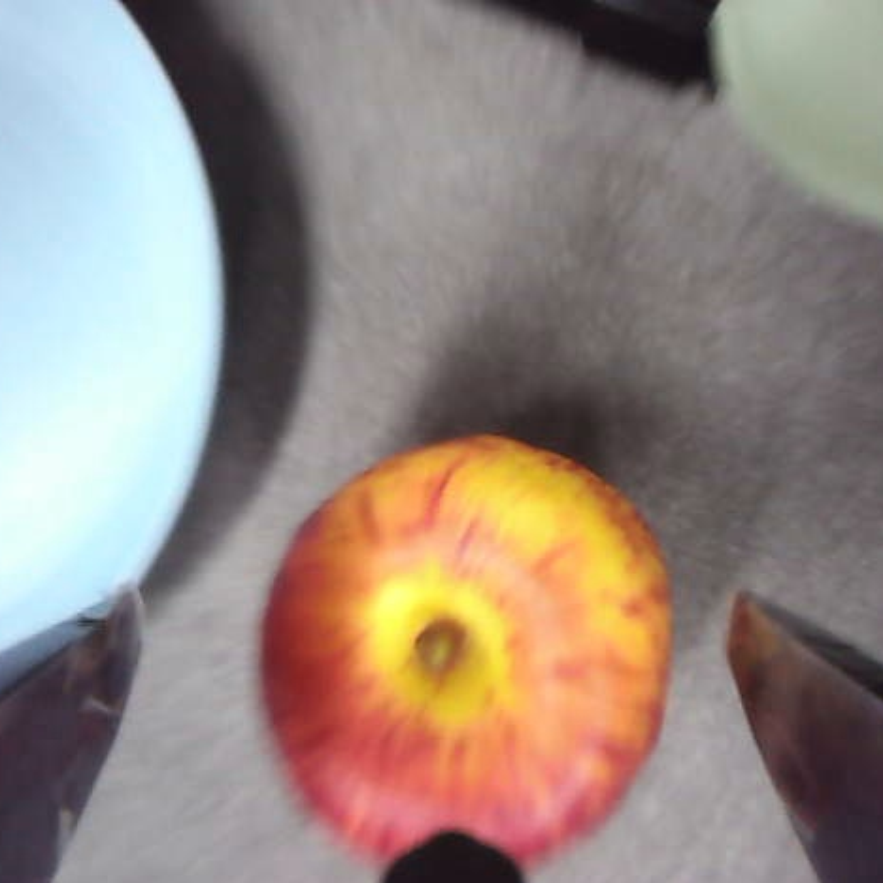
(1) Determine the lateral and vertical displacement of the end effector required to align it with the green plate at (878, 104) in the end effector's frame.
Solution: Right: 6.7 cm, up: 7.5 cm.
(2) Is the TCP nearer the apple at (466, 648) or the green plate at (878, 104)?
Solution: The apple.
